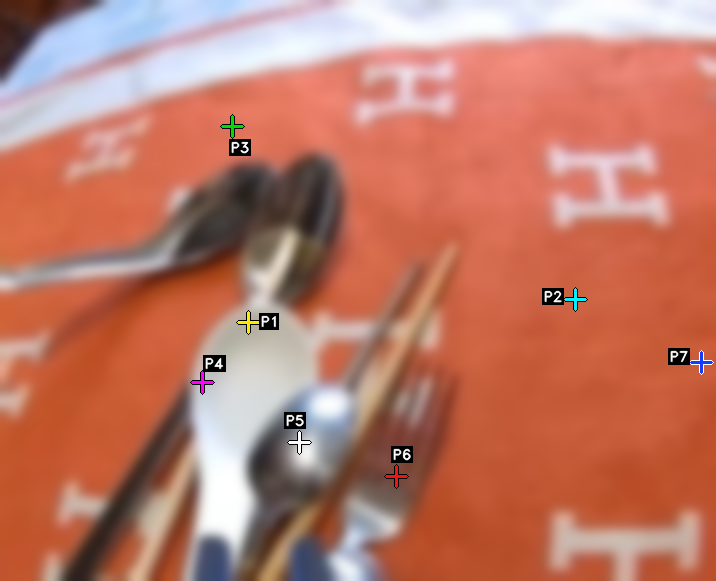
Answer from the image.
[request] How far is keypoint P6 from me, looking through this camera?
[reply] 181 mm.
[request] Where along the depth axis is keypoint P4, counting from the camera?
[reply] 196 mm.
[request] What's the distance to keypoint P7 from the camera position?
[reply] 178 mm.
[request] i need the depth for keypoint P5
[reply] 182 mm.
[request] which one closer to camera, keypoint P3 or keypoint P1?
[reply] Keypoint P1.
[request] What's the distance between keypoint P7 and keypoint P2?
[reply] 49 mm.
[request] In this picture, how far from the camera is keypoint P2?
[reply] 204 mm.
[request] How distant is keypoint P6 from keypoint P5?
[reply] 32 mm.
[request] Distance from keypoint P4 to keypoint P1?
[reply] 26 mm.
